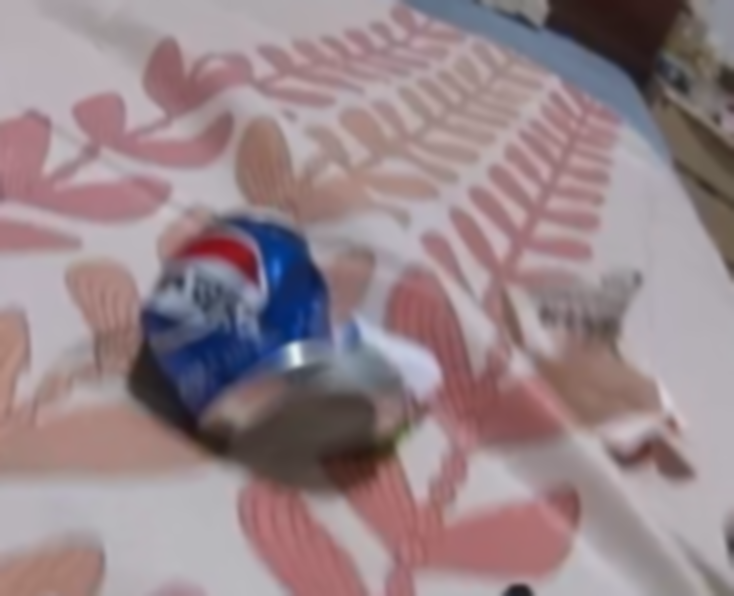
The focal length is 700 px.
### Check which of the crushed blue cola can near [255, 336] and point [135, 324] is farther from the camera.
Point [135, 324].

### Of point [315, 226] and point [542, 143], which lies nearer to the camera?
Closer: point [315, 226]

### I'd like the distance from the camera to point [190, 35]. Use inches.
Depth: 22.9 in.

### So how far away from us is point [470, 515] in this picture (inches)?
9.2 in, roughly.

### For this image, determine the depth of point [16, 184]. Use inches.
12.2 in from the camera.

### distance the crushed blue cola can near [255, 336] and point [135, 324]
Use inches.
It's about 3.2 in.

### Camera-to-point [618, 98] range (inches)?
Somewhere near 49.8 in.

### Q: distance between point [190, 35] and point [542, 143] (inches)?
~14.5 in

